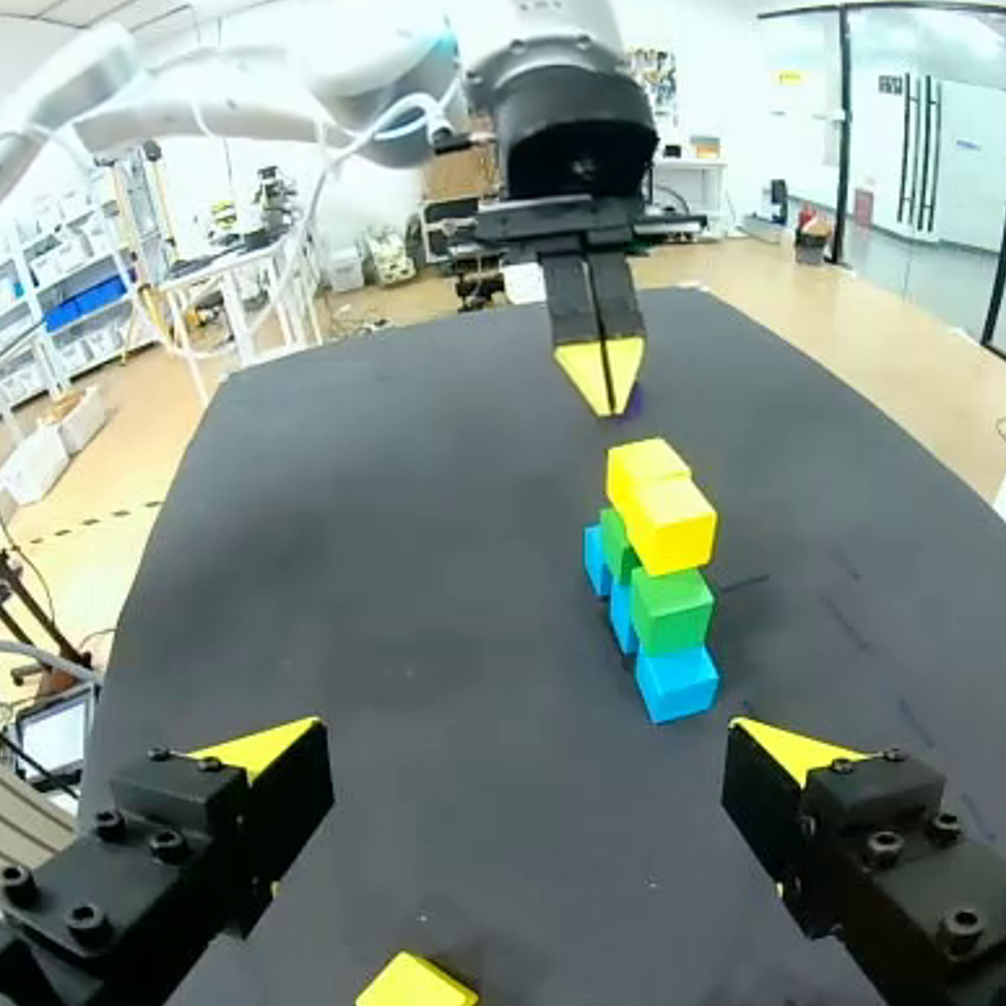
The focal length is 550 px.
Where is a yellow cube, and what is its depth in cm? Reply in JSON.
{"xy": [671, 521], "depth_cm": 22.4}
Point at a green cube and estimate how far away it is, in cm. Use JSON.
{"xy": [671, 606], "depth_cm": 22.8}
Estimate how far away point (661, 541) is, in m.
0.228
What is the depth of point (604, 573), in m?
0.299
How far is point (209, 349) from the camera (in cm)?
289.6
